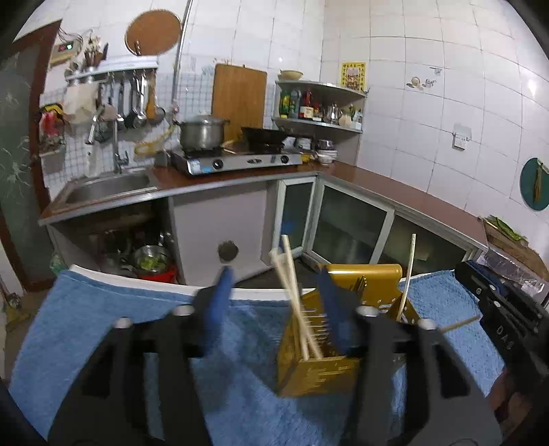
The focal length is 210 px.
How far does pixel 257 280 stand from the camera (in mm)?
1387

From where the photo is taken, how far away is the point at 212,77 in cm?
115.5

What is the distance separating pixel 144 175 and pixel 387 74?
1.839m

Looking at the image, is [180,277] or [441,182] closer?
[180,277]

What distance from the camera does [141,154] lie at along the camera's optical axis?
3.444 feet

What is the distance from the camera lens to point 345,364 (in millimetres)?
151

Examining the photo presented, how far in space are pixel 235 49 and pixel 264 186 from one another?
1056 mm

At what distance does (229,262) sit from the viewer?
1.240m

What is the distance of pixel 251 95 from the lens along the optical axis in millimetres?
1376

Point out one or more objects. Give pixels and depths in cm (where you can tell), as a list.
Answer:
- chopsticks [295,292]
- blue towel [103,326]
- yellow holder [320,375]: 16.1 cm

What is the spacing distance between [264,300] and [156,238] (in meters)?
1.059

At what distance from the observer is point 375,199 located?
40.79 inches

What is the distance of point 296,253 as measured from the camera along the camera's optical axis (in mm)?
1547

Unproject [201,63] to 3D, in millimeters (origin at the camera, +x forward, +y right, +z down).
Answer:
(1058, -481, -1023)

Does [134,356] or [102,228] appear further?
[102,228]

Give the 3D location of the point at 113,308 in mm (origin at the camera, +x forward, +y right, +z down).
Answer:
(263, -278, 156)

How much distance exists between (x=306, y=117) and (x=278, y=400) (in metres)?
1.662

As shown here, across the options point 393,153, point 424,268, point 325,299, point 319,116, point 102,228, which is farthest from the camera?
point 319,116
